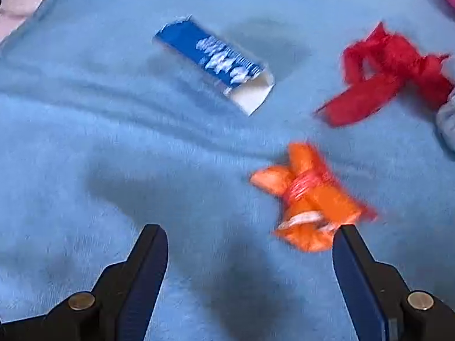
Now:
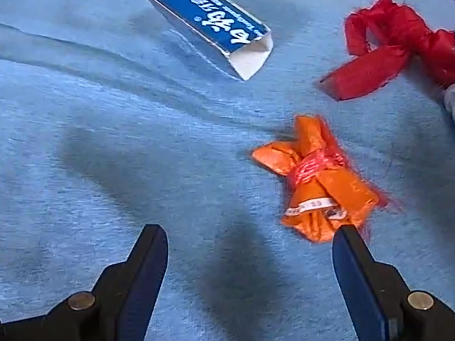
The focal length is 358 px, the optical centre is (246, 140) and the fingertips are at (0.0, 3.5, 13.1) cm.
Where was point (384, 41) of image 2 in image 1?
[379, 70]
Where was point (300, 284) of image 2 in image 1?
[294, 289]
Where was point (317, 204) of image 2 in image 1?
[307, 217]
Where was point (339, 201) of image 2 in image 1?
[327, 214]
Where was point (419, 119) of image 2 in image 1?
[410, 140]
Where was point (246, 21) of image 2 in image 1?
[245, 60]
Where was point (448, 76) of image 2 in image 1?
[438, 98]
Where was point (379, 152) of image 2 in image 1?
[370, 172]
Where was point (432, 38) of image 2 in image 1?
[421, 63]
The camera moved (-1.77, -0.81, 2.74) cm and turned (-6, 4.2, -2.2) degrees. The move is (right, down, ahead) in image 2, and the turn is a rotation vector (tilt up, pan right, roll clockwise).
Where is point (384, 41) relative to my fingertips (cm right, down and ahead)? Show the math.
In image 1: (379, 70)
Lens distortion: too large to triangulate
Estimated depth ≈ 30.7 cm
Right of the camera ≈ 12.9 cm
Down from the camera ≈ -9.2 cm
From the fingertips = (right, down, depth) − fingertips = (12.9, -9.2, 30.7) − (0.0, 3.5, 13.1) = (12.9, -12.7, 17.6) cm
Would the fingertips close on that exact spot? no
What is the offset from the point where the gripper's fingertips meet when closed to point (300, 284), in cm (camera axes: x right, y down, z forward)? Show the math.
In image 1: (294, 289)
Lens distortion: large, but it has little effect on this depth
Without the rotation = (294, 289) rotated by (6, -4.2, 2.2) degrees = (261, 247)
Shift in x = 261 − 300 = -39 px
Pixels from centre = 261 − 246 = 15 px
Depth = (focal length × move right − pixels from centre × move ahead) / shift = (358 × (-1.77) − 15 × 2.74) / (-39) = (-633.66 − 41.1) / (-39) = -674.76 / (-39) = 17.3 cm
Right of the camera ≈ 2.8 cm
Down from the camera ≈ 7.5 cm
From the fingertips = (right, down, depth) − fingertips = (2.8, 7.5, 17.3) − (0.0, 3.5, 13.1) = (2.8, 4.0, 4.2) cm
Would the fingertips close on that exact spot? no
